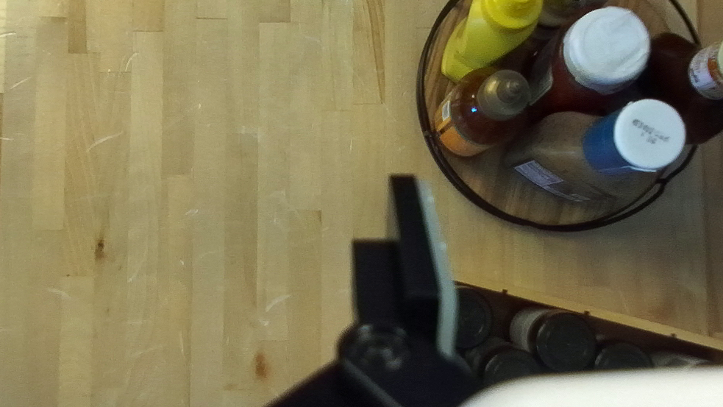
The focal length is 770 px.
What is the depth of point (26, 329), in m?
0.669
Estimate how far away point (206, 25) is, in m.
0.692
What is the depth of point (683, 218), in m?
0.682
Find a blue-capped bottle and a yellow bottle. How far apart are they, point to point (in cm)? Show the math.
Blue-capped bottle: pixel (589, 158), depth ~ 51.0 cm
Yellow bottle: pixel (505, 6), depth ~ 52.2 cm
Offset across the image ~ 11.6 cm
Depth offset = 52.2 - 51.0 = 1.2 cm
Distance = sqrt(offset across the image**2 + depth offset**2) = sqrt(11.6**2 + 1.2**2) = 11.7 cm
